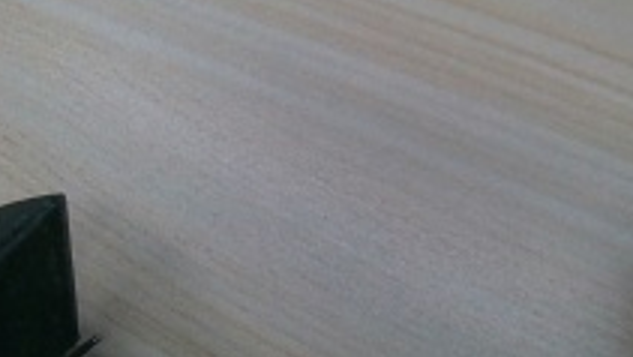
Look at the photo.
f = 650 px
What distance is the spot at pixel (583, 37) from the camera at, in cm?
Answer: About 12.2 centimetres from the camera.
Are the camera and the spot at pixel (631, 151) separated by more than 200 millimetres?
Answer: No
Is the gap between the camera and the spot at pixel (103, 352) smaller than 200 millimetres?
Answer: Yes
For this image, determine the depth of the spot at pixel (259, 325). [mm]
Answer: 98 millimetres or so.
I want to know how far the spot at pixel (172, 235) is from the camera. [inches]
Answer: Roughly 4.1 inches from the viewpoint.
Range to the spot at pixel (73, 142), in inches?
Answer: Approximately 4.4 inches.
